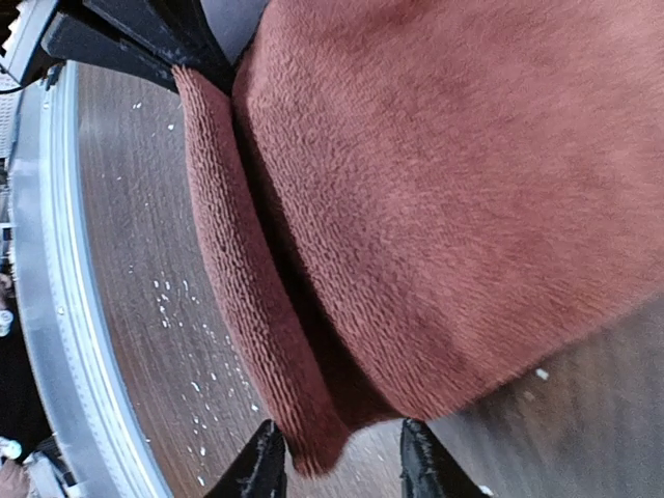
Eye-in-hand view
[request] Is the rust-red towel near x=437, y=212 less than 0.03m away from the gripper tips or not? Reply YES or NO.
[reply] NO
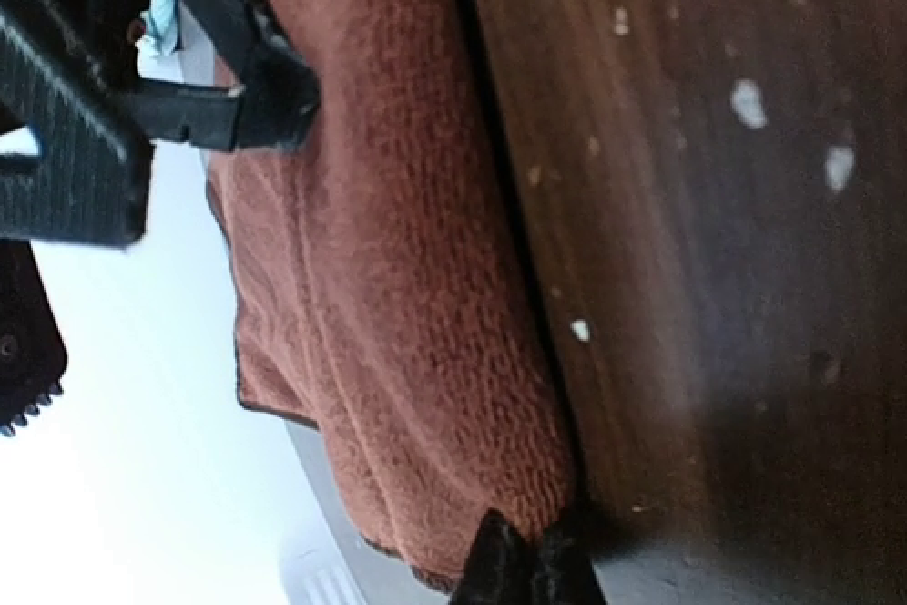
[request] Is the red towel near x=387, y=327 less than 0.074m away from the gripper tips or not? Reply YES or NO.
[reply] YES
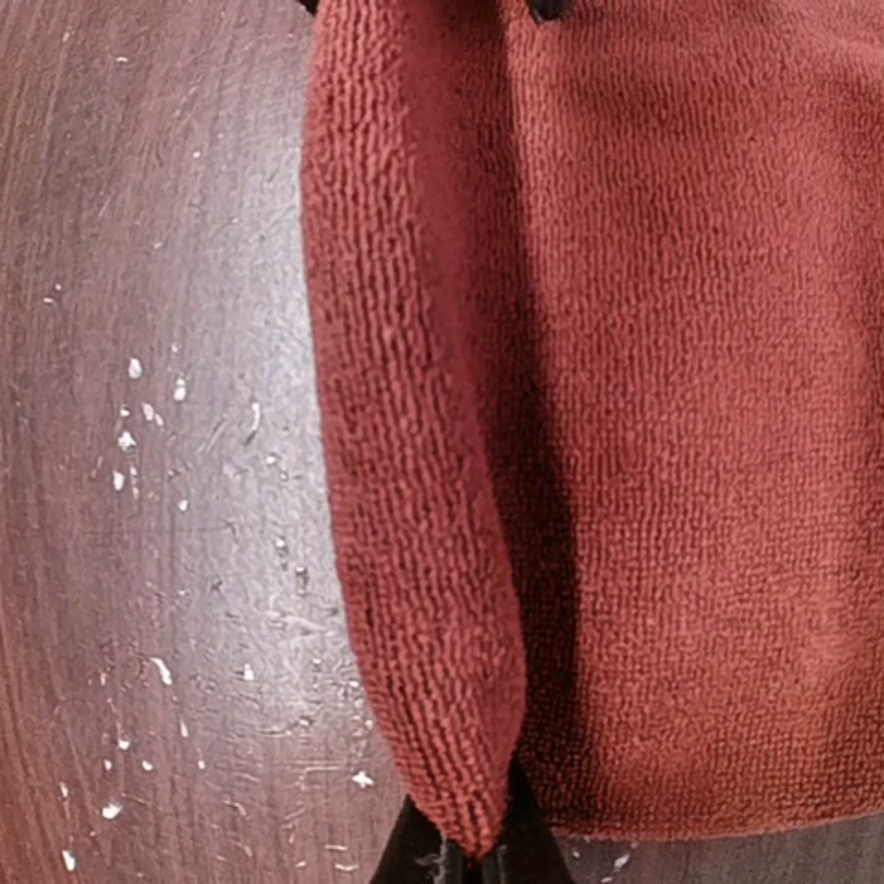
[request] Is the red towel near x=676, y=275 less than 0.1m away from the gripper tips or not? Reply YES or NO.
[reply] YES
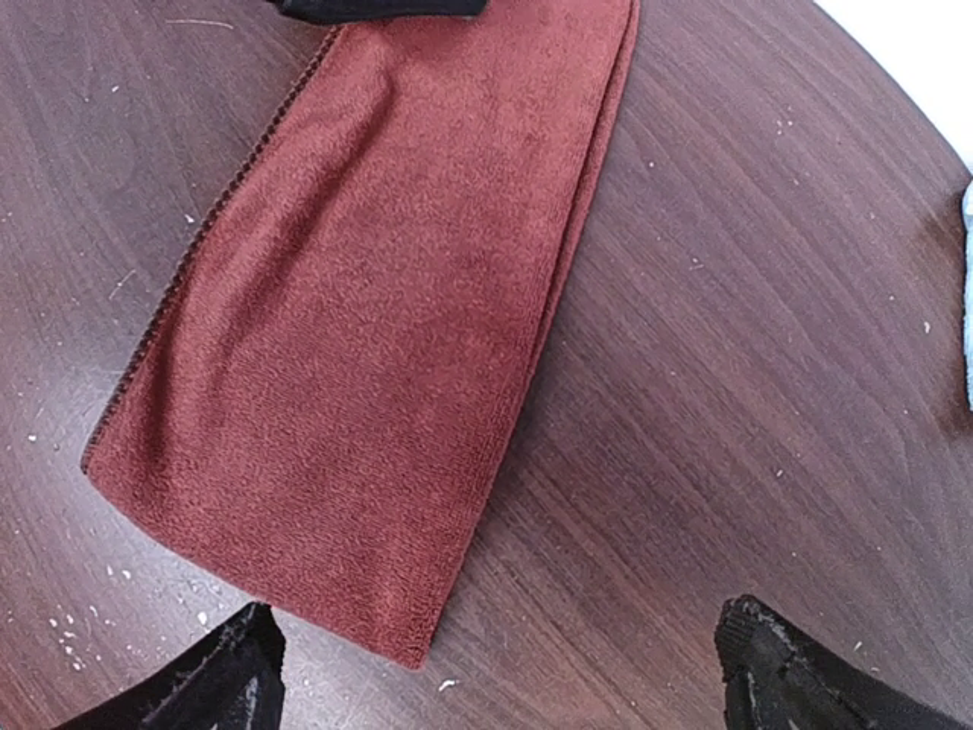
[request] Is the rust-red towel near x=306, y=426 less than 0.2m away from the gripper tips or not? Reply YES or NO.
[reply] YES
